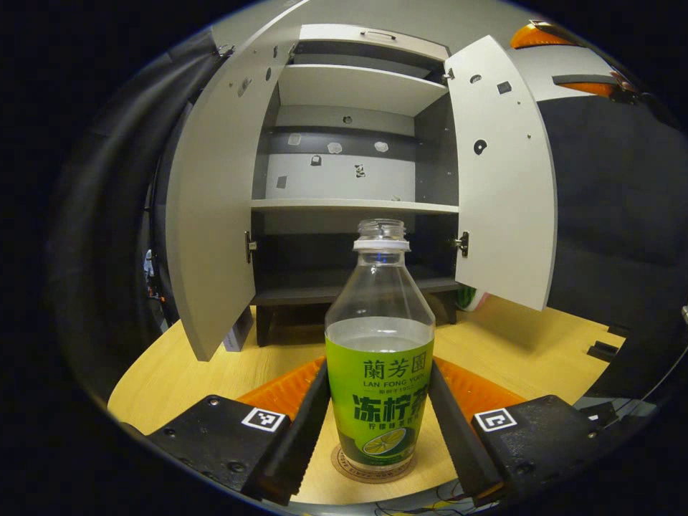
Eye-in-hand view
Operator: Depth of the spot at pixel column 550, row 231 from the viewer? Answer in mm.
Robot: ~234 mm
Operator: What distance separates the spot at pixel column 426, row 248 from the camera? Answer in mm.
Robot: ~605 mm
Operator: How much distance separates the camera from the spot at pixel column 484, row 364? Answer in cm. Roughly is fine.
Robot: ~33 cm
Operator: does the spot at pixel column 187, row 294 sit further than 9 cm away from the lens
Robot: yes
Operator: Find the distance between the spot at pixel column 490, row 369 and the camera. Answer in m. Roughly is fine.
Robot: ~0.31 m
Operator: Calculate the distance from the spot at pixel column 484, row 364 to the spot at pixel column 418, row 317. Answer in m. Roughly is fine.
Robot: ~0.37 m
